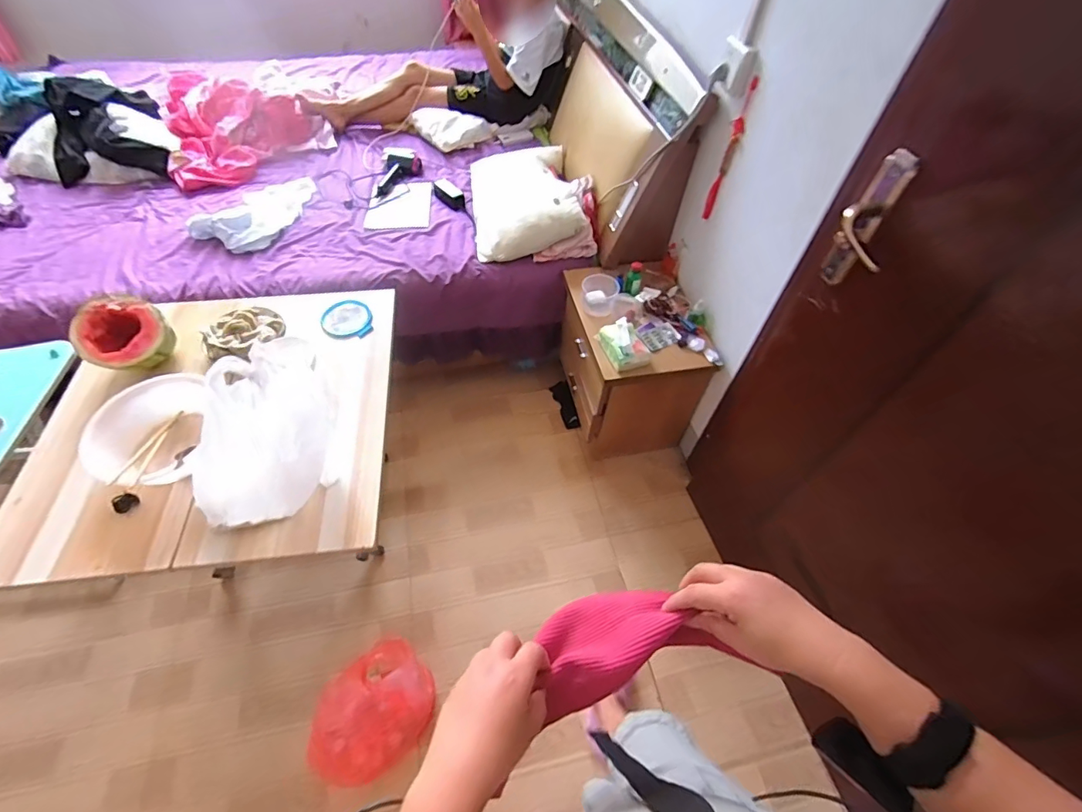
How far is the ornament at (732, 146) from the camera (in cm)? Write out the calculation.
Endpoints: (756, 75), (706, 220)
Physical span ≈ 36.8 cm
Span in the image = √((756 − 706)² + (220 − 75)²) = 153 px
Focal length ≈ 470 px
Depth = focal length × physical span ÷ span in the image = 470 × 36.8 ÷ 153 = 113.0 cm
